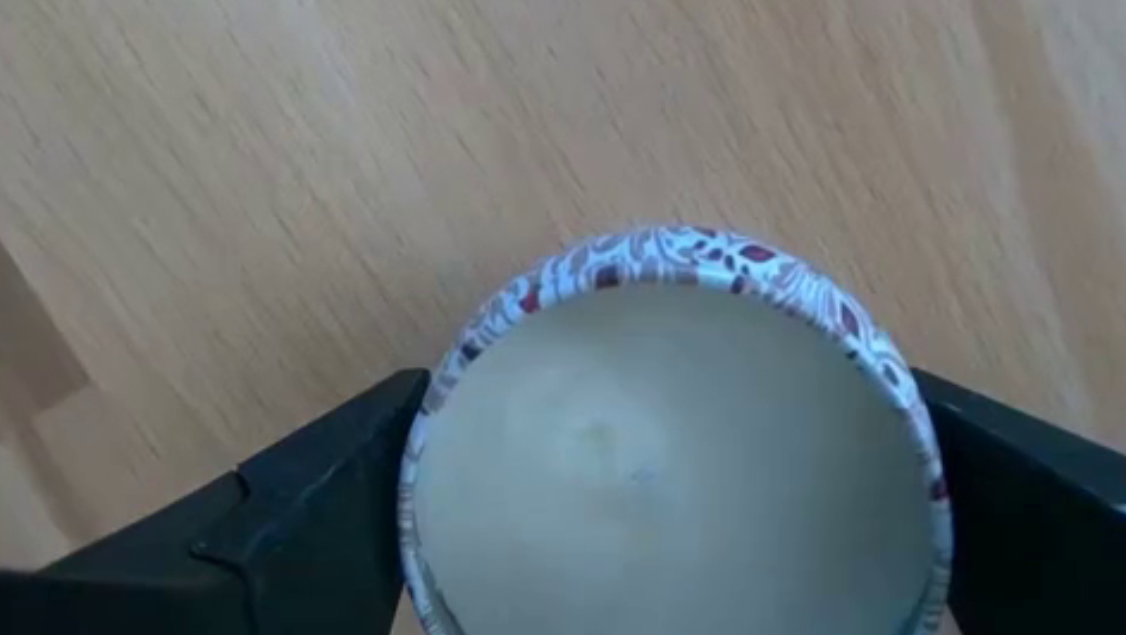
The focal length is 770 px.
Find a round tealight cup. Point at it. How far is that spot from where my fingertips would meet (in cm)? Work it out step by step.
Where the fingertips would meet: at (673, 397), depth ~ 10.9 cm
Round tealight cup: at (671, 469), depth ~ 8.7 cm
Ahead = object depth - fingertip depth = 8.7 - 10.9 = -2.2 cm
Right of the fingertips ~ -0.2 cm
Down from the fingertips ~ 0.4 cm
Straight-line distance = sqrt(ahead**2 + right**2 + down**2) = sqrt((-2.2)**2 + (-0.2)**2 + 0.4**2) = 2.2 cm
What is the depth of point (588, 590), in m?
0.089
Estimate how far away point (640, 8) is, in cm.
10.2
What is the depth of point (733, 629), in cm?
8.7
